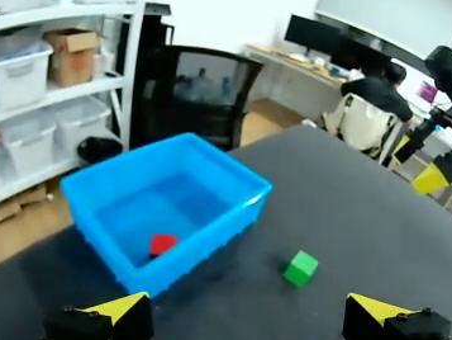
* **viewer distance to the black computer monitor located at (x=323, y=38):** 263.9 cm
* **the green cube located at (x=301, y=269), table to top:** 2.8 cm
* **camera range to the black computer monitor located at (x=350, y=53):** 255.8 cm
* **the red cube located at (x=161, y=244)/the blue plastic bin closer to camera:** the red cube
